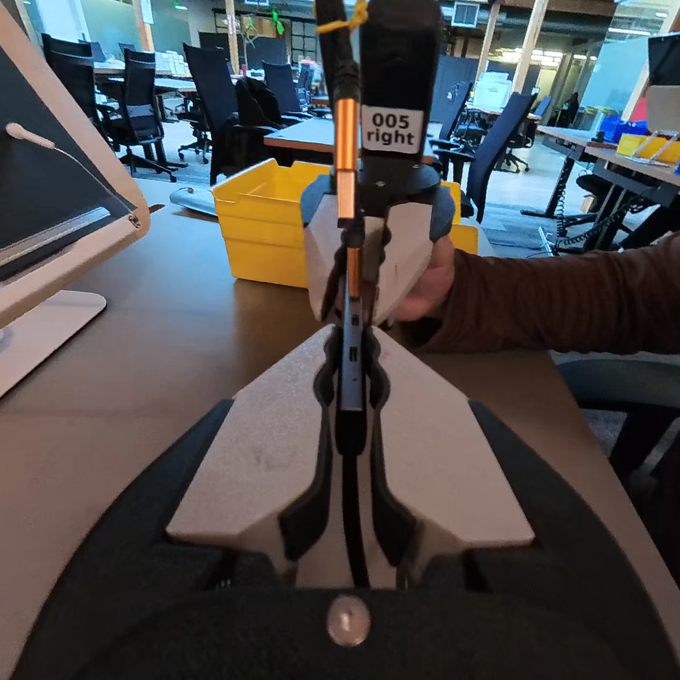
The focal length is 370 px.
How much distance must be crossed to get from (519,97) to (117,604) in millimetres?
2595

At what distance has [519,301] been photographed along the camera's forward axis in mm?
357

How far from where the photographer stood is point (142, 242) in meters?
0.54

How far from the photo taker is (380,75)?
8.86 inches

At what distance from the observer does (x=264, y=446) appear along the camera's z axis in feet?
0.27

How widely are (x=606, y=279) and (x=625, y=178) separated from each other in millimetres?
2386

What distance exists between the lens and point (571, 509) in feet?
0.21

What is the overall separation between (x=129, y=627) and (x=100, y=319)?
0.39 metres

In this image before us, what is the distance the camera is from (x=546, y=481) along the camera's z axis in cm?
7.0

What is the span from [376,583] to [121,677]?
0.17 m

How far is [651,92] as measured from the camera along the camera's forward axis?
197.9 cm

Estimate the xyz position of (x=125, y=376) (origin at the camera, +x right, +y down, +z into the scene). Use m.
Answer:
(-0.173, 0.033, 0.306)

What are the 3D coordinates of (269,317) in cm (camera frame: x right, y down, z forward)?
(-7.3, -2.1, 39.8)

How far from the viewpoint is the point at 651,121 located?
207.0 centimetres

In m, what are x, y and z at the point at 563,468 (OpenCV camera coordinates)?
(0.163, 0.095, 0.253)

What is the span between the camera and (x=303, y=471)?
74 mm
